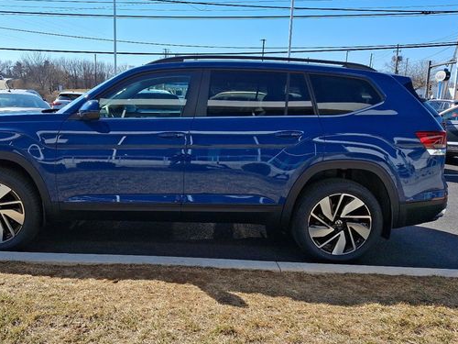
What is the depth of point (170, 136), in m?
3.463
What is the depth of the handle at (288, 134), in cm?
349.8
